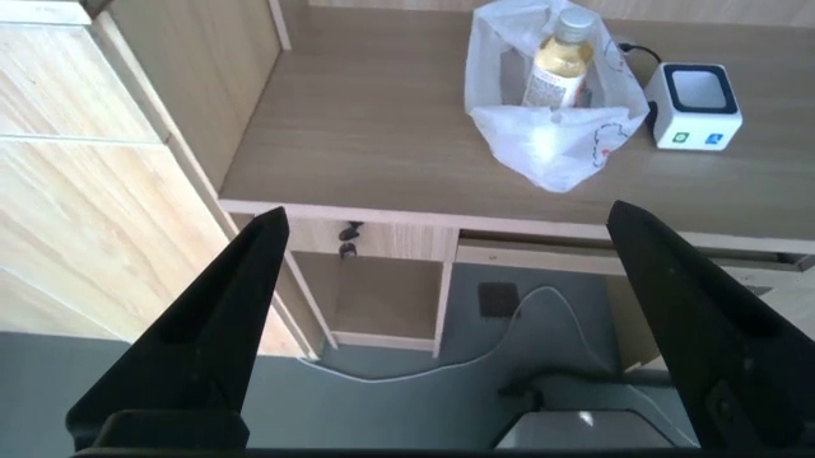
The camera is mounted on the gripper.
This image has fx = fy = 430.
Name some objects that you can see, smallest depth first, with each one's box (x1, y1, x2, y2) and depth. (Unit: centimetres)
wooden cabinet: [0, 0, 322, 357], 43.2 cm
white plastic bag: [465, 0, 648, 192], 49.5 cm
plastic bottle: [522, 8, 596, 109], 50.2 cm
white cube device: [644, 64, 742, 150], 57.0 cm

